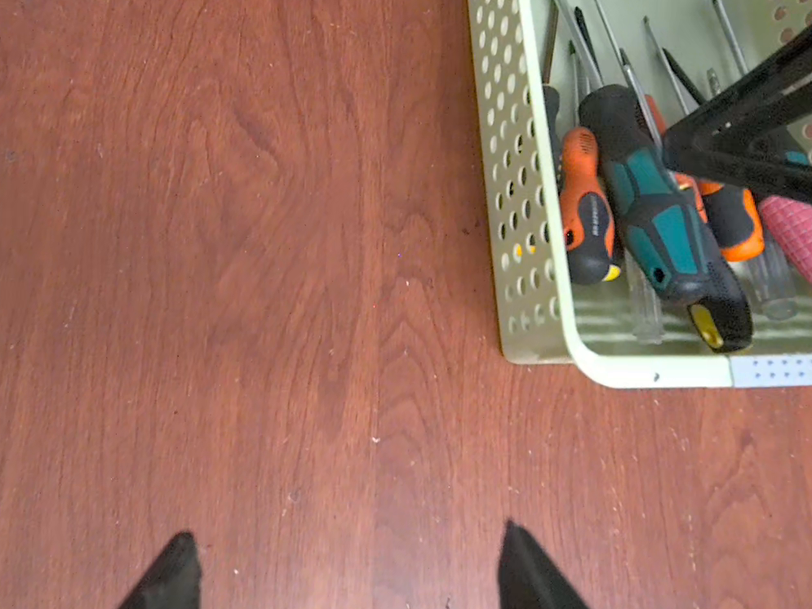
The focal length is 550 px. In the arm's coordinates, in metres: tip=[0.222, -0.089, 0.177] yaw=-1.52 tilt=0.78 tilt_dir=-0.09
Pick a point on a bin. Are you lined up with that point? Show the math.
Bin: at (796, 371)
Spot straight below the gripper: (299, 473)
Gap right in the picture ≈ 0.185 m
Gap up in the picture ≈ 0.037 m
Picture right, in the arm's axes = (cos(yaw), sin(yaw)) = (cos(-1.52), sin(-1.52)) = (0.051, -0.999)
Picture up, in the arm's axes = (-sin(yaw), cos(yaw)) = (0.999, 0.051)
Move = gap right × picture right + gap up × picture up = 0.185 × (0.051, -0.999) + 0.037 × (0.999, 0.051) = (0.046, -0.183) m
Goal = tip + move = (0.222, -0.089) + (0.046, -0.183) = (0.268, -0.272) m
Length of the move = √(0.046² + (-0.183)²) = 0.189 m
Lined up (within 0.02 m)? 0.189 ≥ 0.02, so no
